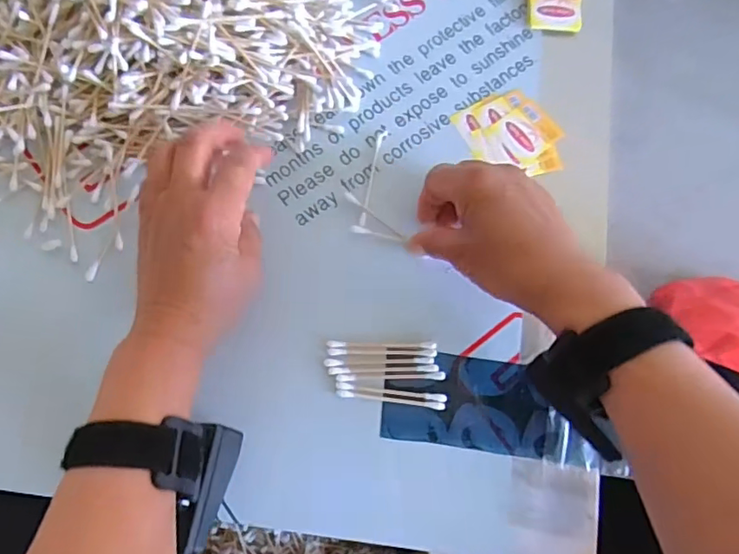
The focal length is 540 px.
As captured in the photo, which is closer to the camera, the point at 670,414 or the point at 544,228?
the point at 670,414

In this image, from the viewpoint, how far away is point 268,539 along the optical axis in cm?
67.2

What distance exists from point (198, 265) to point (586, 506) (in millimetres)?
291

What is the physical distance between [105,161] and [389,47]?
0.23m

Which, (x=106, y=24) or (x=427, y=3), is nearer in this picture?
(x=106, y=24)

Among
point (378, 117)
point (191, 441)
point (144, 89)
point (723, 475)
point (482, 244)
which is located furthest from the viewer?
point (378, 117)

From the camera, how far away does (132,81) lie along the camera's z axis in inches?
14.00

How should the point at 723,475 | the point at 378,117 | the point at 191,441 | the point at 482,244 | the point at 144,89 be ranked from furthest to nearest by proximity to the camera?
the point at 378,117 → the point at 144,89 → the point at 482,244 → the point at 191,441 → the point at 723,475

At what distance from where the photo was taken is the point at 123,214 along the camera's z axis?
36.5cm

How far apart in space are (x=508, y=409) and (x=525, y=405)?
0.01 metres

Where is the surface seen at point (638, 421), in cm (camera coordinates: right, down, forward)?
(12.4, 6.7, 25.8)

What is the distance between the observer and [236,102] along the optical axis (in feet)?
1.25

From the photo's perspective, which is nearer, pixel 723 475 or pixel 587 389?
pixel 723 475

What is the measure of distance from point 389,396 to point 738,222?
109.0 centimetres

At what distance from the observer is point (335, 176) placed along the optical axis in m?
0.39

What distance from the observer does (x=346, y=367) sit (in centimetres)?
36.3

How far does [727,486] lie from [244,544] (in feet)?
1.94

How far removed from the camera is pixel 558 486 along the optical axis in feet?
1.18

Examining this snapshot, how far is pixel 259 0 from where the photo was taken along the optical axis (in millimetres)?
358

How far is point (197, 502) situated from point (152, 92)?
0.881 ft

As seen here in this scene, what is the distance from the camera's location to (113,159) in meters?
0.37

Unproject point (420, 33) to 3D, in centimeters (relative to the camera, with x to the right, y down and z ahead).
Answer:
(3.9, -19.1, 42.6)

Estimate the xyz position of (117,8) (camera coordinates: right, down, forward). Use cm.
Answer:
(-16.3, -17.3, 33.9)
